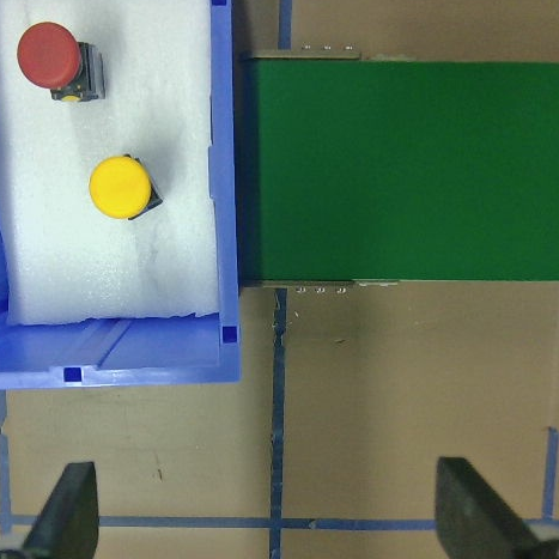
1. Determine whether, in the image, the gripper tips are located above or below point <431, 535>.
The gripper tips appear above point <431, 535> in the image.
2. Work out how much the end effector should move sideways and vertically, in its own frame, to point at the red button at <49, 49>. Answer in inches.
Move 4.6in left and 6.8in up.
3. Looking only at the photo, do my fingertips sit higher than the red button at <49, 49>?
No.
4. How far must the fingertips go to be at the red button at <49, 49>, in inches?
11.2in, roughly.
